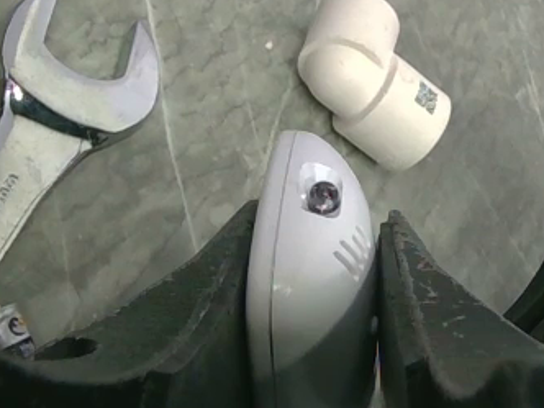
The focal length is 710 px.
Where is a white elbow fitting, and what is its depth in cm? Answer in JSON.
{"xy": [390, 105], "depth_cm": 25.7}
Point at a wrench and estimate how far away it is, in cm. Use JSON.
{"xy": [66, 113], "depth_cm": 19.7}
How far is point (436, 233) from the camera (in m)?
0.30
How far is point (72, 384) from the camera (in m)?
0.04
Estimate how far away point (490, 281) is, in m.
0.31
